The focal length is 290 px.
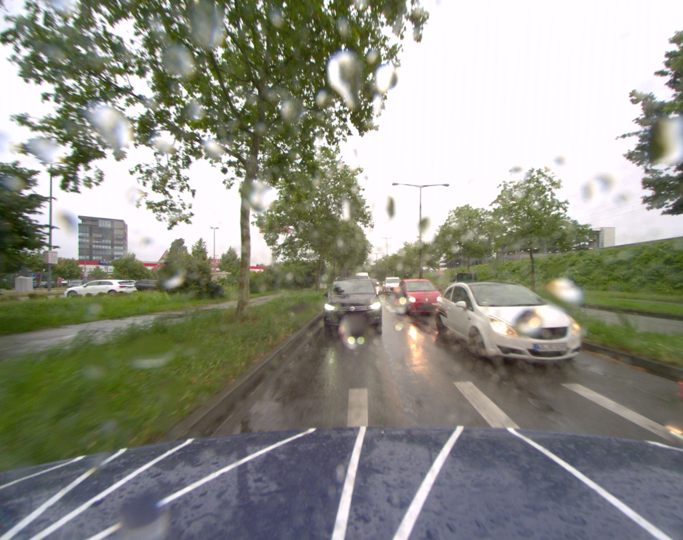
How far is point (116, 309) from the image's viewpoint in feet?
47.2

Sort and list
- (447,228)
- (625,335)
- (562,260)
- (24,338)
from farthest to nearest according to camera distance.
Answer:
(562,260)
(447,228)
(24,338)
(625,335)

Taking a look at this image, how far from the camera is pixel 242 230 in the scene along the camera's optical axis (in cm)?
910

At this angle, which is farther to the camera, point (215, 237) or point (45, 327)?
point (215, 237)

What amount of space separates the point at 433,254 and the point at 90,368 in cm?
6627

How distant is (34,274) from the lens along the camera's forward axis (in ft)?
29.6

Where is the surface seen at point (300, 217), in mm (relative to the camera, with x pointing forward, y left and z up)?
(22331, 3017, 3920)

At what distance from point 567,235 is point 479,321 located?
21776mm

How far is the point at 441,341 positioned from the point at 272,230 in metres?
16.1

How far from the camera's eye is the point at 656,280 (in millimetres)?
24187

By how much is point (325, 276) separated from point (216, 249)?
26.3 m

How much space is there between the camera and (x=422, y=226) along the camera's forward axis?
25994mm

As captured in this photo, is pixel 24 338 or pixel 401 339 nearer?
pixel 401 339

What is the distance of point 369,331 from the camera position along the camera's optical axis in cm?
882

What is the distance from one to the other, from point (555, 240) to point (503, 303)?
75.1 feet

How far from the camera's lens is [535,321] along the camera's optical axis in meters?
4.63

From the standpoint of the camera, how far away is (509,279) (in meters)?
51.0

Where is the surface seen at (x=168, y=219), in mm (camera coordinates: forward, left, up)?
(11170, 6275, 1843)

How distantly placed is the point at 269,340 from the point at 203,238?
32694 millimetres

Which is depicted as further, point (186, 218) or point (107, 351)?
point (186, 218)

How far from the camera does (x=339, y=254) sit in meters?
39.9

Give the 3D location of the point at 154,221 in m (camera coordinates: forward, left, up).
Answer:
(10.79, 6.54, 1.69)

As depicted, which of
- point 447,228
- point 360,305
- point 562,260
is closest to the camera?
point 360,305
